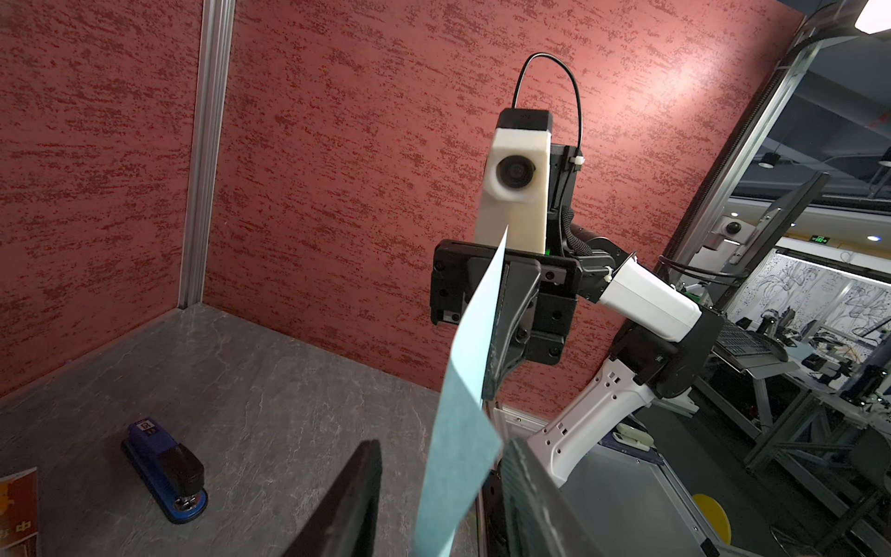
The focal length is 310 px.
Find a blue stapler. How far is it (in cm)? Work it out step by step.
Position in the image: (165, 463)
Edges: (138, 421), (200, 514)
Apparent size = sqrt((200 - 138)^2 + (514 - 421)^2) = 112 px
Physical size ≈ 15.2 cm
Distance = focal length * physical size / apparent size = 310 * 15.2 / 112 = 42.1 cm
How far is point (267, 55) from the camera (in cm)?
61.8
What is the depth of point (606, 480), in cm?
73.0
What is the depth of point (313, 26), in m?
0.602
